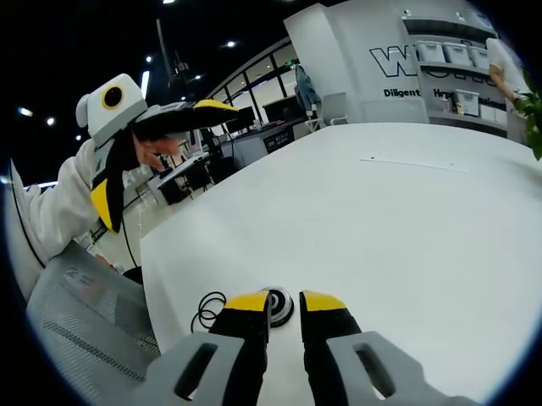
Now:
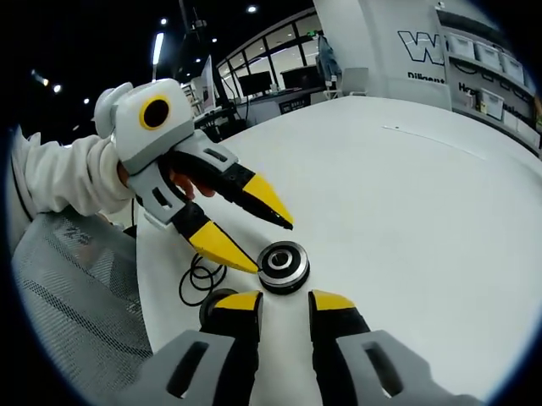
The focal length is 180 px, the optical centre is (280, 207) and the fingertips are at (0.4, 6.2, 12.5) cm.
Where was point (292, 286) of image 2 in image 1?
[282, 320]
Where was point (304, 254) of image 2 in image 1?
[287, 295]
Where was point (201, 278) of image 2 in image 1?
[208, 319]
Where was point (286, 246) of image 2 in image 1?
[274, 291]
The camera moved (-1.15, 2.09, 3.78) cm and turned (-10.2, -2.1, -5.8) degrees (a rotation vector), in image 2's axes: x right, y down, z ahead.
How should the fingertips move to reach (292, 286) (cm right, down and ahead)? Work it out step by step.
Same point in image 1: (282, 320)
Lens distortion: too large to triangulate
Estimated depth ≈ 12.3 cm
Right of the camera ≈ 0.9 cm
Down from the camera ≈ 5.8 cm
Offset = (right, down, depth) - fingertips = (0.9, 5.8, 12.3) - (0.4, 6.2, 12.5) = (0.5, -0.4, -0.2) cm
Between the fingers? yes
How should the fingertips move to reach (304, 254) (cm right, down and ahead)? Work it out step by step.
Same point in image 1: (287, 295)
Lens distortion: small
Corrected for the turn = (287, 295) rotated by (10.2, 2.1, 5.8) degrees = (286, 259)
Disparity in x = 286 - 304 = -18 px
Pixels from centre = 286 - 280 = 6 px
Depth = (focal length · move right - pixels from centre · move ahead) / disparity = (180 · (-1.15) - 6 · 3.78) / (-18) = (-207 - 22.68) / (-18) = -229.68 / (-18) = 12.8 cm
Right of the camera = (x - centre x) · depth / focal length = (304 - 280) · 12.8 / 180 = 1.7 cm
Down from the camera = (y - centre y) · depth / focal length = (254 - 207) · 12.8 / 180 = 3.3 cm
Offset = (right, down, depth) - fingertips = (1.7, 3.3, 12.8) - (0.4, 6.2, 12.5) = (1.3, -2.9, 0.3) cm
Between the fingers? no
